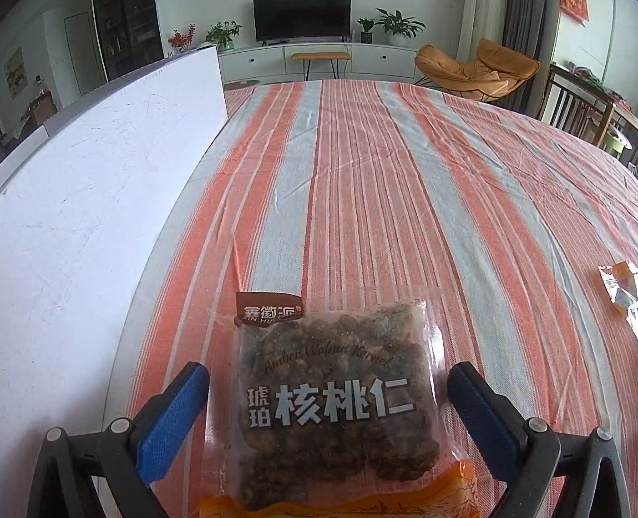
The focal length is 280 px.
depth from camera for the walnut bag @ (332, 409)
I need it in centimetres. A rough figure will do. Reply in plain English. The distance from the camera to the walnut bag @ (332, 409) is 8 cm.
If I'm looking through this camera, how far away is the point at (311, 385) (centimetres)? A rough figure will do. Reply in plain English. The z-distance from the camera to the point at (311, 385) is 9 cm.
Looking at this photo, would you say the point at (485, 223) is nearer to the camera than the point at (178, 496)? No
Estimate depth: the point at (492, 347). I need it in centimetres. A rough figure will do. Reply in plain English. The point at (492, 347) is at a depth of 11 cm.
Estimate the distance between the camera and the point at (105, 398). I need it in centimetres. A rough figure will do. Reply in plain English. From where the picture was taken, the point at (105, 398) is about 10 cm away.
